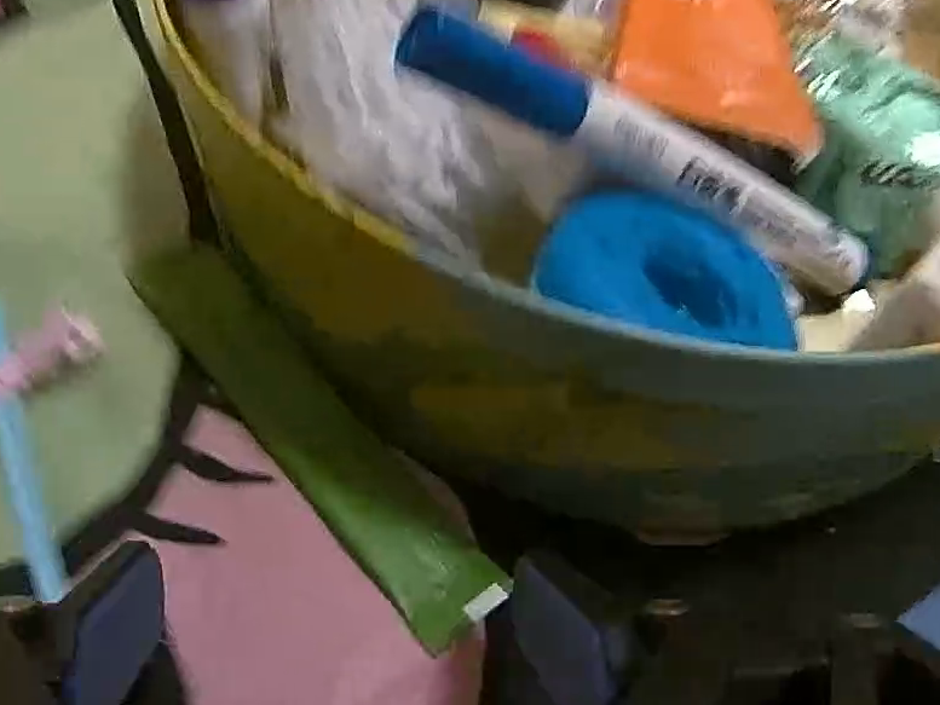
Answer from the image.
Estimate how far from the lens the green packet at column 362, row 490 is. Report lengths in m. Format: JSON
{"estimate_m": 0.192}
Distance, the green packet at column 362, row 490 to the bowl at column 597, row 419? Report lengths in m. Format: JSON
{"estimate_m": 0.059}
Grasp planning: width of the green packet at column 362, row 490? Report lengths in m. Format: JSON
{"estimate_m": 0.020}
